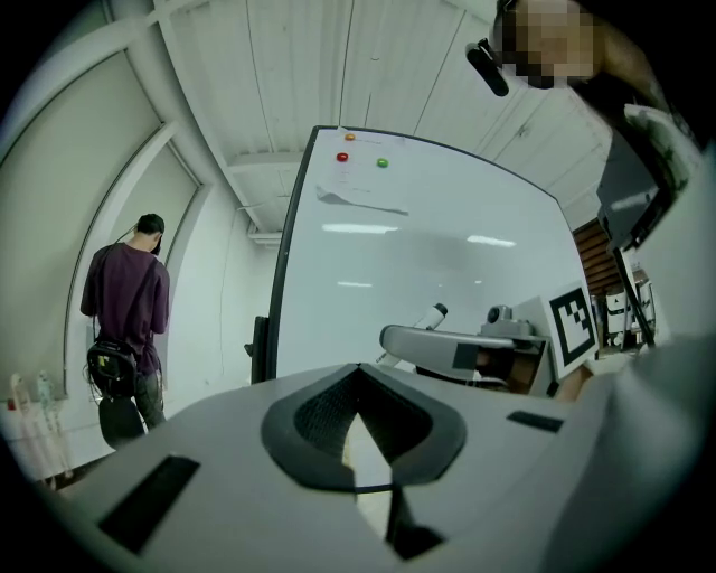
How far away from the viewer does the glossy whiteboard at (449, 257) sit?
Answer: I'd estimate 32.0 cm.
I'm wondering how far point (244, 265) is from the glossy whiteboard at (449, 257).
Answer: approx 296.0 cm
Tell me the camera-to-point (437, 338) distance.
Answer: Depth: 11.6 cm.
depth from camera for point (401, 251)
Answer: 31.1 cm from the camera.
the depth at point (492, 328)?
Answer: Point (492, 328) sits about 14.6 cm away.
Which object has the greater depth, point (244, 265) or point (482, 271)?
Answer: Point (244, 265), I'd say.
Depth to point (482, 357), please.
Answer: Depth: 10.2 cm.
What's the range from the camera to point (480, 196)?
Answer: The camera is 38.7 cm from point (480, 196).
